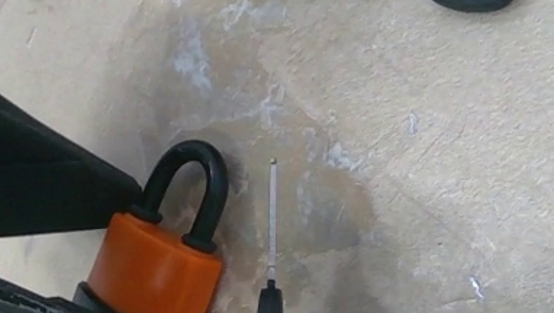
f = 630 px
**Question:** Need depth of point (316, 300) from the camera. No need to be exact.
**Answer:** From the lens, point (316, 300) is about 170 millimetres away.

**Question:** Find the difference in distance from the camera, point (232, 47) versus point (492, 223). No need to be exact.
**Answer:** From the viewpoint, point (232, 47) is farther than point (492, 223) by approximately 61 millimetres.

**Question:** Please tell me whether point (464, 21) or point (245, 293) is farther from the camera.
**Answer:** Given point (464, 21) and point (245, 293), the farther one from the lens is point (245, 293).

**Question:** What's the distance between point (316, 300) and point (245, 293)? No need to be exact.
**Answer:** The straight-line distance between point (316, 300) and point (245, 293) is 25 millimetres.

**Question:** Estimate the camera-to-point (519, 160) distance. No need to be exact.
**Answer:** The range from the camera to point (519, 160) is 144 millimetres.

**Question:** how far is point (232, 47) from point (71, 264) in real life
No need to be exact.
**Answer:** The actual distance between point (71, 264) and point (232, 47) is close to 104 millimetres.

